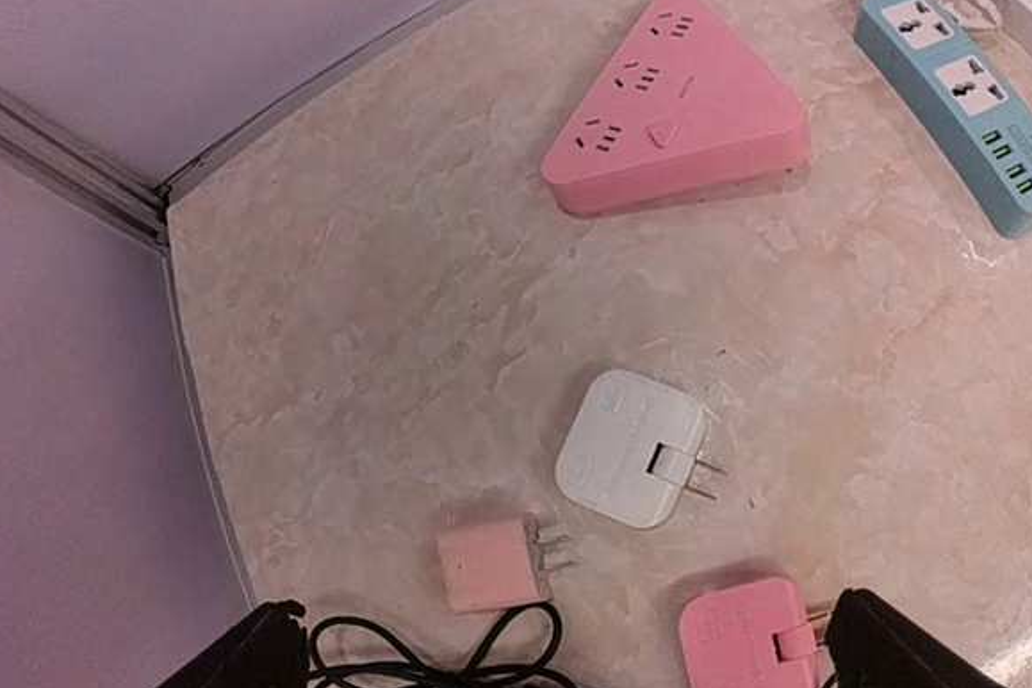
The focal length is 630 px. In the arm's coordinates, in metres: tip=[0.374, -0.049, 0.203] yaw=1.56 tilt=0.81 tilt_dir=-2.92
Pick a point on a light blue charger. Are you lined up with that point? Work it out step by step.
Light blue charger: pixel (1020, 175)
Going straight down, the gripper lands at: (662, 569)
Gap right in the picture ≈ 0.202 m
Gap up in the picture ≈ 0.167 m
Picture right, in the arm's axes = (cos(yaw), sin(yaw)) = (cos(1.56), sin(1.56)) = (0.011, 1.000)
Picture up, in the arm's axes = (-sin(yaw), cos(yaw)) = (-1.000, 0.011)
Move = gap right * picture right + gap up * picture up = 0.202 * (0.011, 1.000) + 0.167 * (-1.000, 0.011) = (-0.165, 0.204) m
Target = tip + move = (0.374, -0.049) + (-0.165, 0.204) = (0.209, 0.155) m
Distance to move = sqrt((-0.165)^2 + 0.204^2) = 0.262 m
Lined up (within 0.02 m)? 0.262 >= 0.02, so no
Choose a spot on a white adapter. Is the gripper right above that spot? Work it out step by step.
White adapter: pixel (628, 458)
Going straight down, the gripper lands at: (662, 569)
Gap right in the picture ≈ -0.012 m
Gap up in the picture ≈ 0.052 m
Picture right, in the arm's axes = (cos(yaw), sin(yaw)) = (cos(1.56), sin(1.56)) = (0.011, 1.000)
Picture up, in the arm's axes = (-sin(yaw), cos(yaw)) = (-1.000, 0.011)
Move = gap right * picture right + gap up * picture up = -0.012 * (0.011, 1.000) + 0.052 * (-1.000, 0.011) = (-0.052, -0.011) m
Target = tip + move = (0.374, -0.049) + (-0.052, -0.011) = (0.322, -0.060) m
Distance to move = sqrt((-0.052)^2 + (-0.011)^2) = 0.053 m
Lined up (within 0.02 m)? 0.053 >= 0.02, so no
